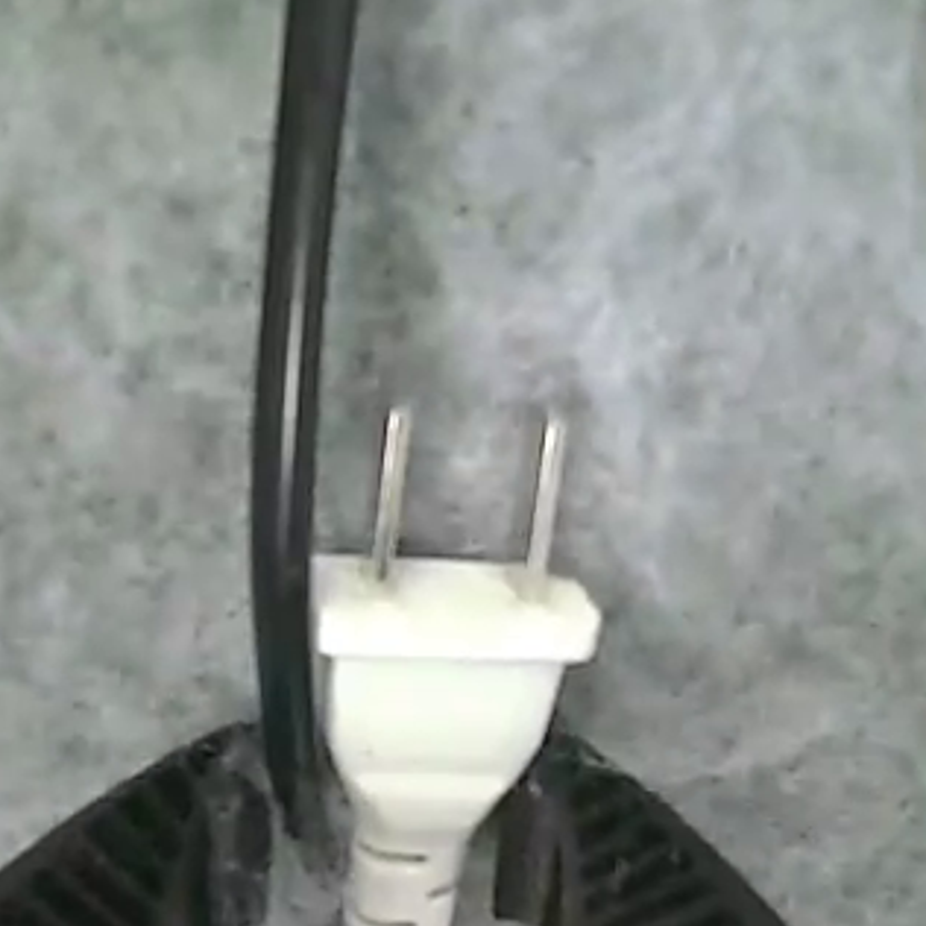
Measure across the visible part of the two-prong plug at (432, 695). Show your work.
True size ≈ 1.8 cm
Edge pixels: (323, 695), (555, 695)
Apparent size = 555 − 323 = 232 px
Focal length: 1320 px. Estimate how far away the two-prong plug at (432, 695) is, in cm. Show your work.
Distance from the camera = focal length × true size ÷ apparent size = 1320 × 1.8 ÷ 232 = 10.2 cm
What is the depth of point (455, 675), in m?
0.103
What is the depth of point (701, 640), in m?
0.115
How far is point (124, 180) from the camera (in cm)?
10.0
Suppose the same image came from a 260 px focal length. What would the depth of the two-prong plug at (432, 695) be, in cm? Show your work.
Distance from the camera = focal length × true size ÷ apparent size = 260 × 1.8 ÷ 232 = 2.0 cm
